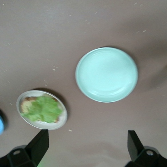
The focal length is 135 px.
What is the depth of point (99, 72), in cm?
46.1
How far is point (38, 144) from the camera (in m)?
0.124
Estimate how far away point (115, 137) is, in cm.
61.4
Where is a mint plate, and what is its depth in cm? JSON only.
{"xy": [106, 74], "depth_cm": 46.5}
